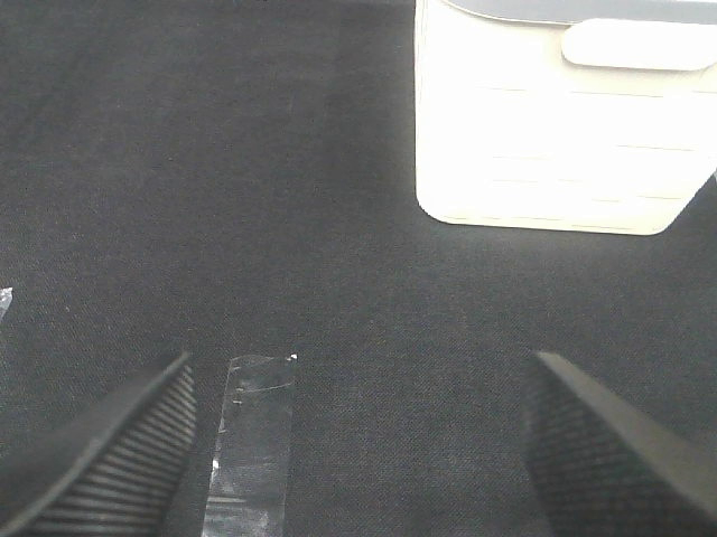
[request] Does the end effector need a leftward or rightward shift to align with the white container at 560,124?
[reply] right
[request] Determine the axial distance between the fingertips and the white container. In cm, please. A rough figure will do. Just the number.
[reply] 28
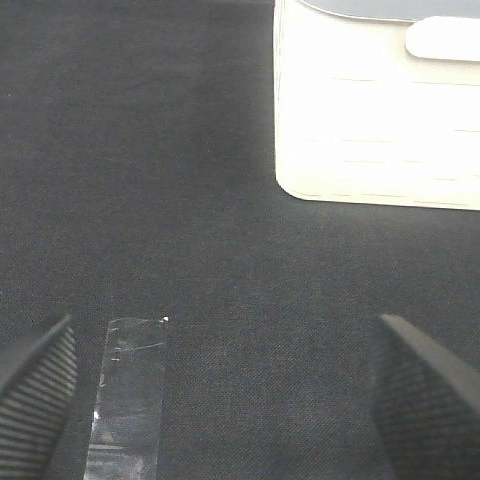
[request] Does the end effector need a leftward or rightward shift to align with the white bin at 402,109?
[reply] right
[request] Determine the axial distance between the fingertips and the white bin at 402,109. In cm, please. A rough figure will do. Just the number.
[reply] 27
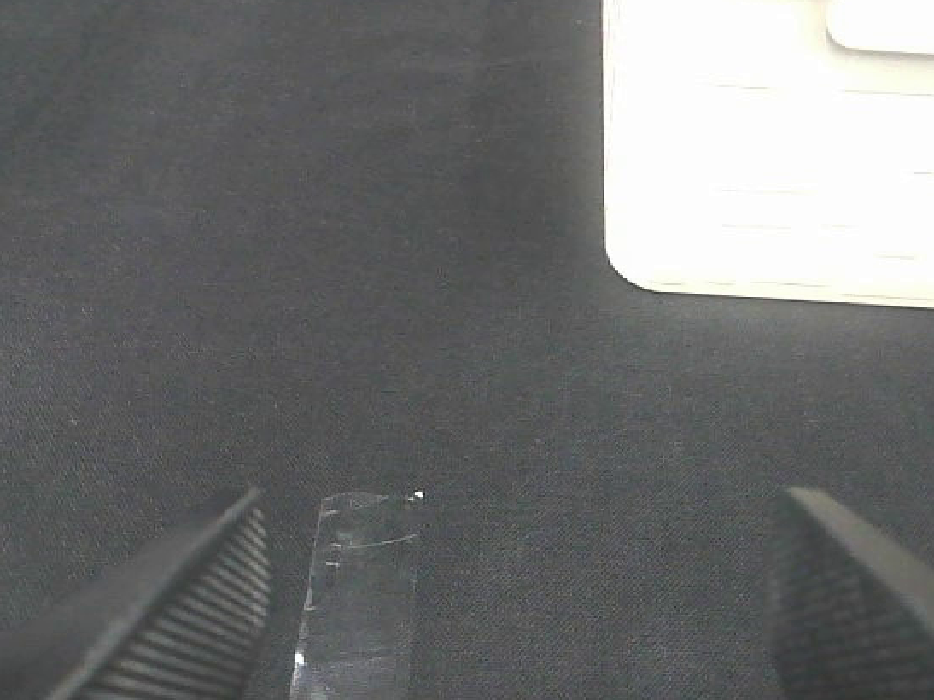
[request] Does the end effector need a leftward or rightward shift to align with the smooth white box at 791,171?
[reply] right
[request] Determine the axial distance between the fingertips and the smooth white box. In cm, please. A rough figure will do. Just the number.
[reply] 29
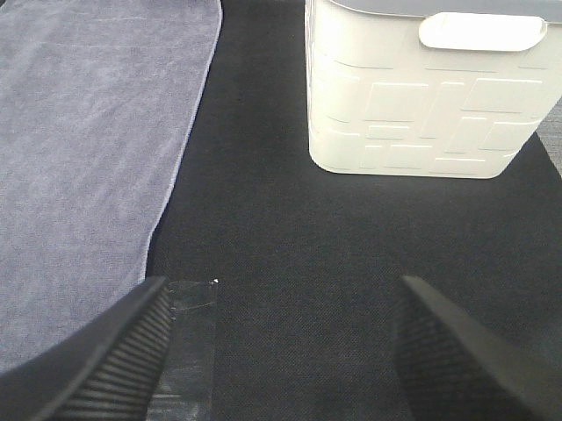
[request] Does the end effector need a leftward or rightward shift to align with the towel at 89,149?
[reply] left
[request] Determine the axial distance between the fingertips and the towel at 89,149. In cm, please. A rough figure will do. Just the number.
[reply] 37
